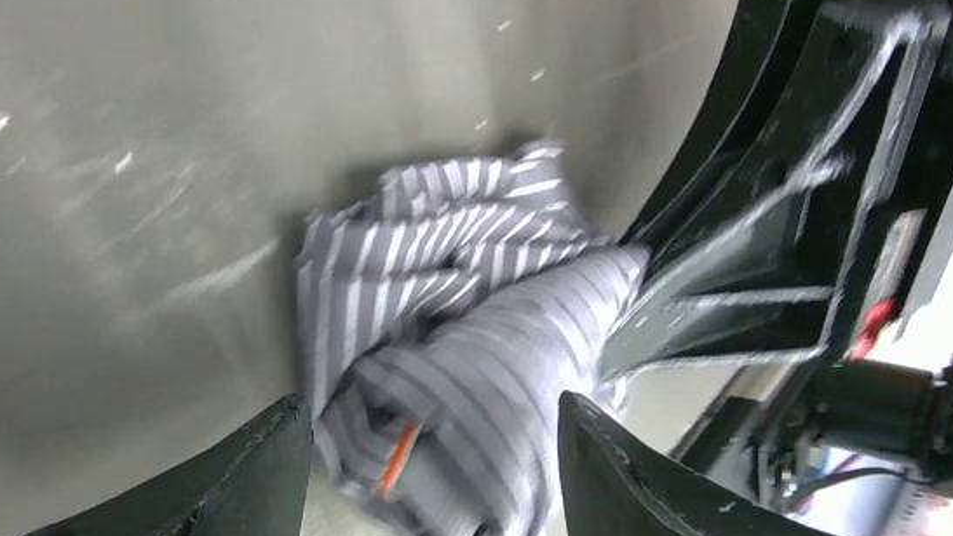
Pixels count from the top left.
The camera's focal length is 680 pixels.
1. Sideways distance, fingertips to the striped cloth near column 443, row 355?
Roughly 0.3 cm to the right.
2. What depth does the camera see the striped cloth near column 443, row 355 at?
It's roughly 16.0 cm from the lens.
